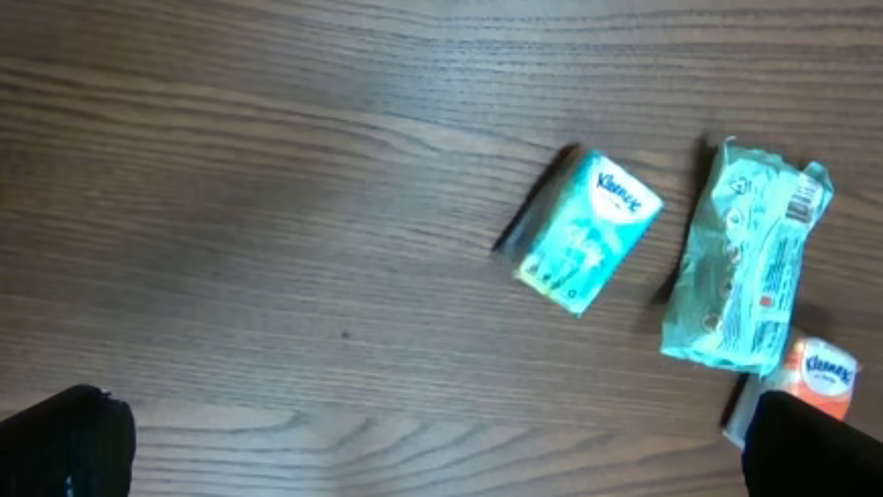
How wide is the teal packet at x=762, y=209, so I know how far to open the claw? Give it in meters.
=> roughly 0.061 meters
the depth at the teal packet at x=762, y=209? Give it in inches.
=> I'd say 13.6 inches.
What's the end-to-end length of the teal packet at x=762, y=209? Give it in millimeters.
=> Roughly 116 millimeters.
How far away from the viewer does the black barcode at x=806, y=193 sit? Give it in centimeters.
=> 35.0 centimeters.
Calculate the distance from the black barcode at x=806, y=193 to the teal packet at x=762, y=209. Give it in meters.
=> Close to 0.029 meters.
